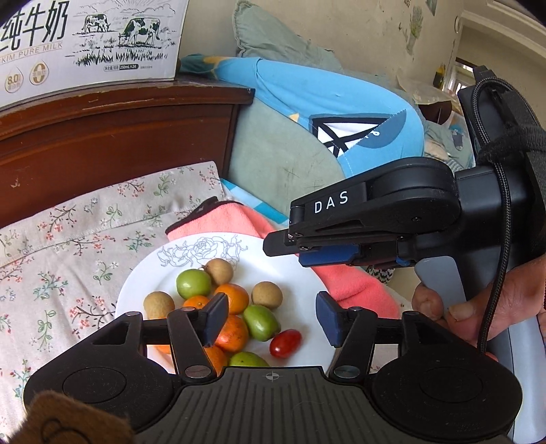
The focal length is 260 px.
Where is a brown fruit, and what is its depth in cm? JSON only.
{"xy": [266, 293], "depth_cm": 22.5}
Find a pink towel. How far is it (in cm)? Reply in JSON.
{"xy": [349, 286], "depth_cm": 25.8}
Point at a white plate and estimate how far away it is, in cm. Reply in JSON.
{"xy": [158, 270], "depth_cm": 23.9}
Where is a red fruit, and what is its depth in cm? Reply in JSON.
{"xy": [285, 344], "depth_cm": 19.3}
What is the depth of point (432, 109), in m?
1.397
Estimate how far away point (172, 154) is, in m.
0.372
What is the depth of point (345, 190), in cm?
11.1
